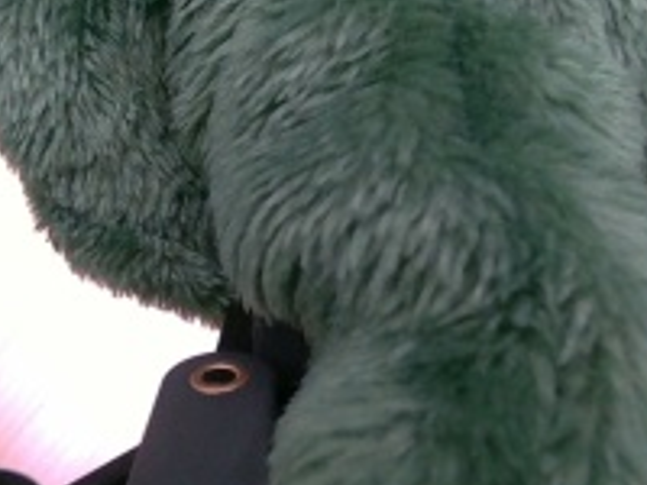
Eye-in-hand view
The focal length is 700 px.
Measured from the camera, the spot at pixel column 37, row 331 is 28.7 cm away.
The toy seen at column 486, row 480 is at a depth of 5.8 cm.
The distance between the lens and the spot at pixel column 418, row 79 is 6.9 cm.
The spot at pixel column 357, row 418 has a depth from the camera of 6.3 cm.
Looking through the camera, the spot at pixel column 428, row 324 is about 6.3 cm away.
The spot at pixel column 509, row 11 lies at roughly 7.2 cm from the camera.
